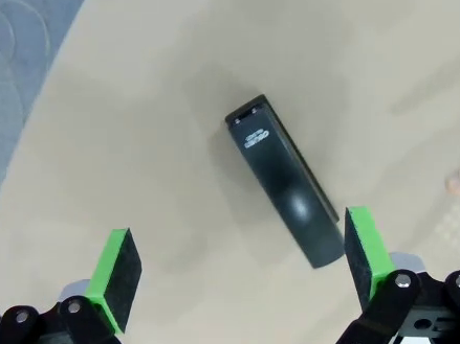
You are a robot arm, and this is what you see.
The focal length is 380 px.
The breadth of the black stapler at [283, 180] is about 3 cm.
